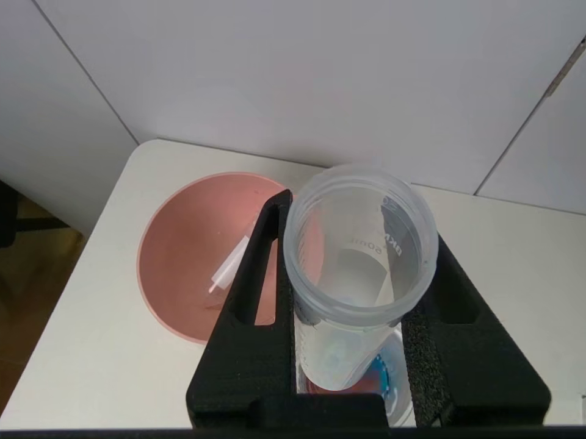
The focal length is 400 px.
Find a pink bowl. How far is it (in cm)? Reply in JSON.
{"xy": [203, 220], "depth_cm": 38.2}
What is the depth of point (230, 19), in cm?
28.3
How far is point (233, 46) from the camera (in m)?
0.305
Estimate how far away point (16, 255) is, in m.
1.214
